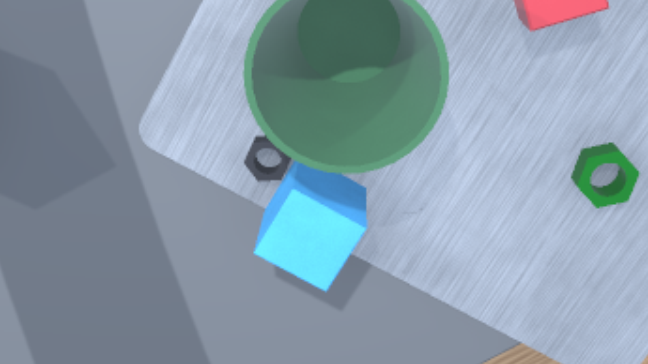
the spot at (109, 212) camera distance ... 461 mm
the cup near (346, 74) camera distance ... 427 mm
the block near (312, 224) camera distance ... 401 mm
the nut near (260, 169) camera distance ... 440 mm
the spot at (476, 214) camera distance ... 452 mm
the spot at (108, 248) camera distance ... 467 mm
